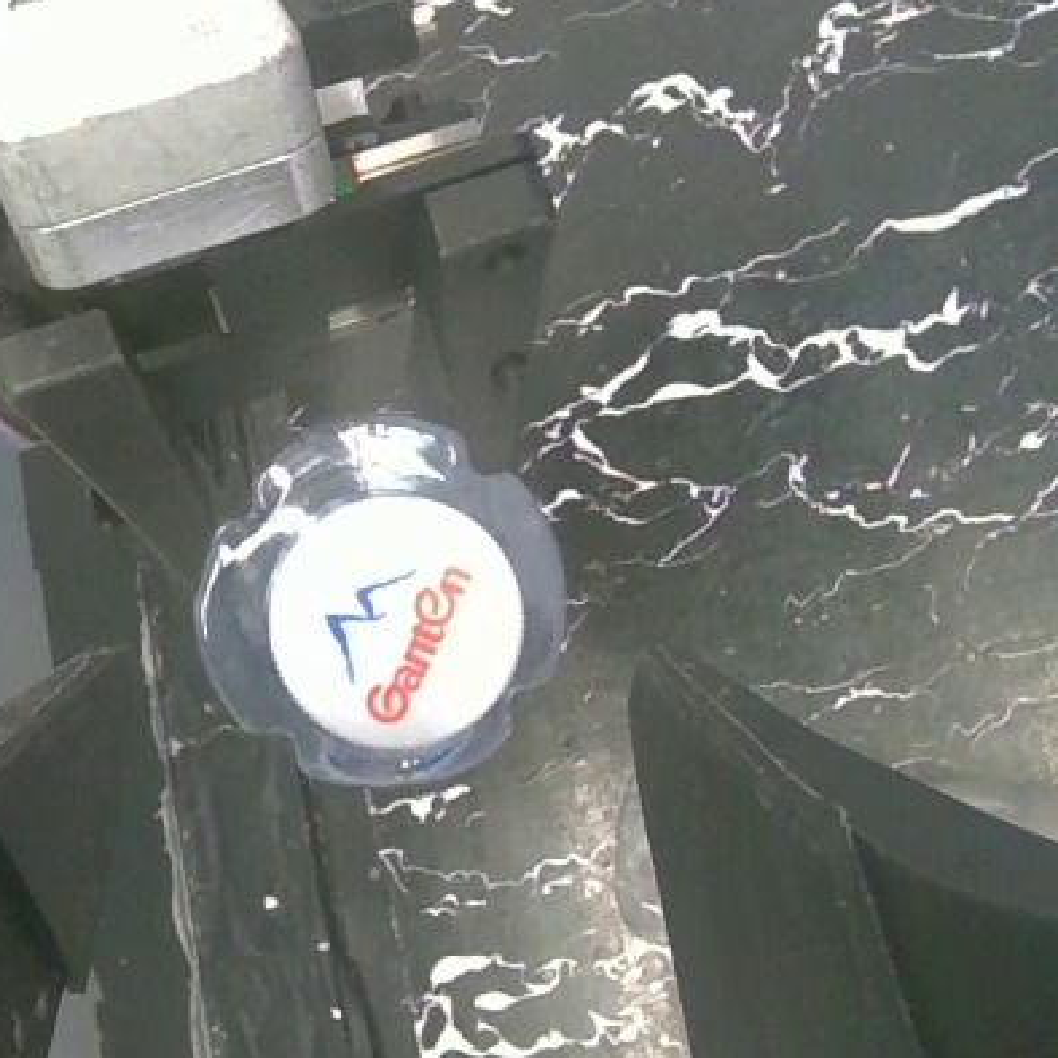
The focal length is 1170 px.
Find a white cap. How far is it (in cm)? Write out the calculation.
Pixel: (390, 586)
Endpoints: (269, 622), (522, 622)
Span in the image = 522 - 269 = 253 px
Actual span ≈ 3.1 cm
Depth = focal length · actual span / span in the image = 1170 · 3.1 / 253 = 14.3 cm
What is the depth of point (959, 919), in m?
0.06
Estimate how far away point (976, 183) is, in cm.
43.8
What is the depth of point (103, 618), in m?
0.56
